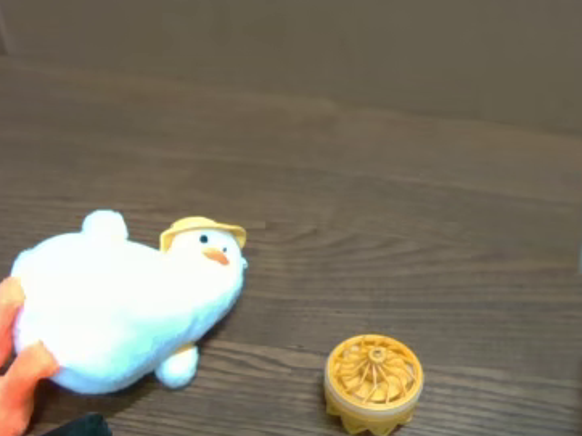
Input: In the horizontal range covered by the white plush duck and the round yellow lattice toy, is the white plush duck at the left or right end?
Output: Left.
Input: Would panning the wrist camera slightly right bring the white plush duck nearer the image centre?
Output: No.
